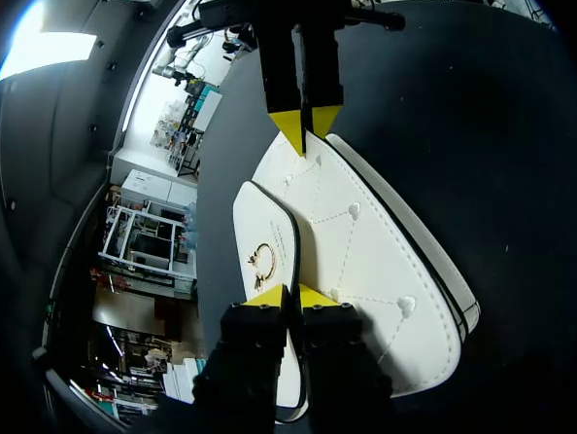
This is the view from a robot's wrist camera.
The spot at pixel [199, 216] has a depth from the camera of 0.6 m.
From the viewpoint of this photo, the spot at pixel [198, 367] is 1.1 m away.
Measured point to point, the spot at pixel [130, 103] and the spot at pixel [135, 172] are 1.9 m apart.
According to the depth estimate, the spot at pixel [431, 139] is 0.1 m from the camera.
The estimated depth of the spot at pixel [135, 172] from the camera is 4.0 m.
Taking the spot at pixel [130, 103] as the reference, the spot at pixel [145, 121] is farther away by 0.6 m.
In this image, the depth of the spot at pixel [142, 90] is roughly 3.6 m.
